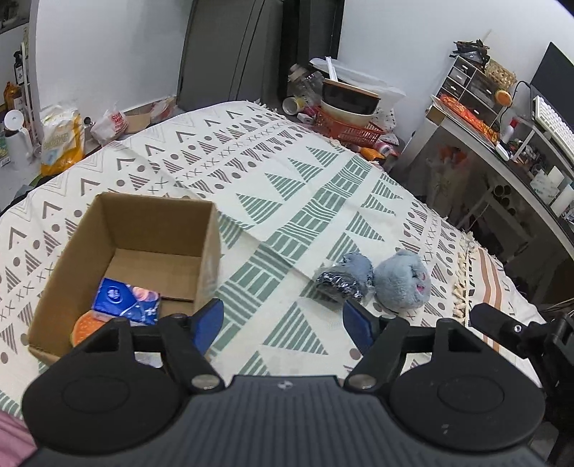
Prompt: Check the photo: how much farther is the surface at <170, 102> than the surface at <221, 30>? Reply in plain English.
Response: The front-to-back separation from the surface at <221, 30> back to the surface at <170, 102> is 27.2 cm.

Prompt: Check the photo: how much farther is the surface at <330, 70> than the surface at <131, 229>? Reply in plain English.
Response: The front-to-back separation from the surface at <131, 229> back to the surface at <330, 70> is 33.9 cm.

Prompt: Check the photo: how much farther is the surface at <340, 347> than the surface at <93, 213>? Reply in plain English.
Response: The front-to-back separation from the surface at <93, 213> back to the surface at <340, 347> is 5.3 cm.

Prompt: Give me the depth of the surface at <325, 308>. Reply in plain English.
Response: From the look of it, the surface at <325, 308> is 33.2 cm from the camera.

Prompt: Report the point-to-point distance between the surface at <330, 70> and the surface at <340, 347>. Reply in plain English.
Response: The Euclidean distance from the surface at <330, 70> to the surface at <340, 347> measures 69.5 cm.

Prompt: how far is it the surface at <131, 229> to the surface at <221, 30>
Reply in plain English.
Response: The surface at <131, 229> and the surface at <221, 30> sit about 133.1 cm from each other.

